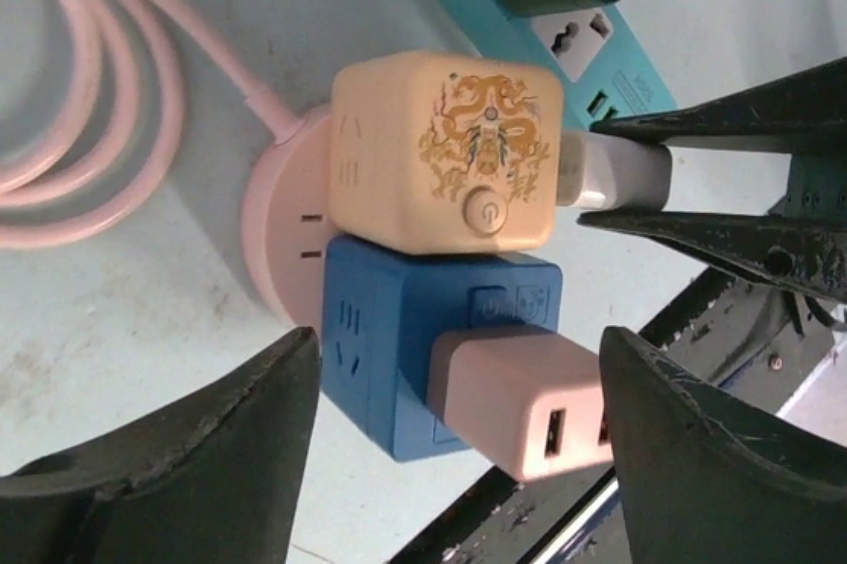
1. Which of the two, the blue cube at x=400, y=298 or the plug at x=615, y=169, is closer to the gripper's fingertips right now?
the blue cube
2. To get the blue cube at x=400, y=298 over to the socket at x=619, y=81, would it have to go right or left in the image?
right
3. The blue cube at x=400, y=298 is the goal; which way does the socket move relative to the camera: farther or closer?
closer
